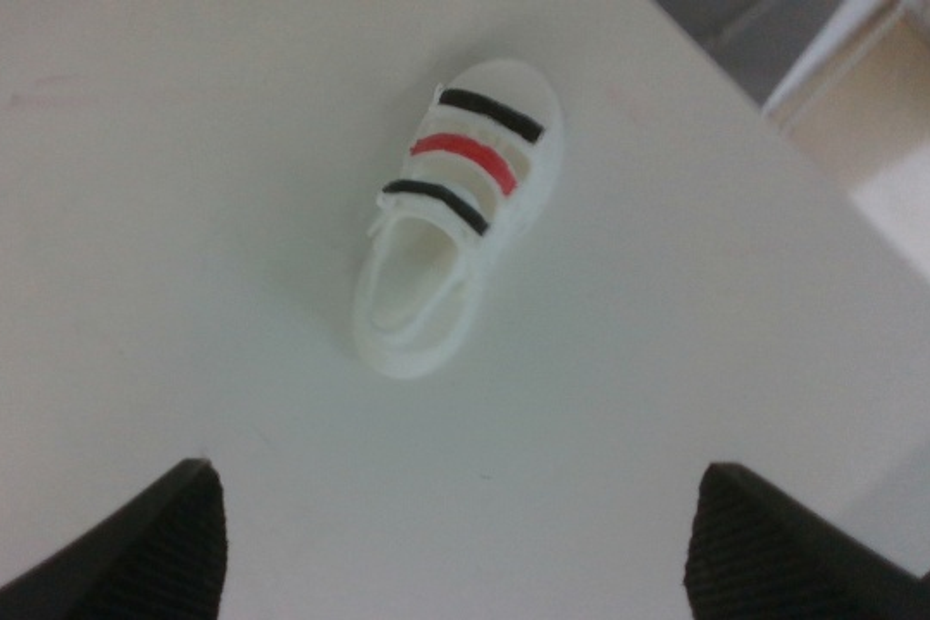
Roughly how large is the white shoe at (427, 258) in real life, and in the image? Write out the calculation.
Physical size ≈ 12.9 cm
Edges: (369, 363), (533, 70)
Size in the image = √((533 - 369)² + (363 - 70)²) = 336 px
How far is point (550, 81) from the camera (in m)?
0.31
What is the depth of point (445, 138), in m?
0.28
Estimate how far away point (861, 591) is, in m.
0.08
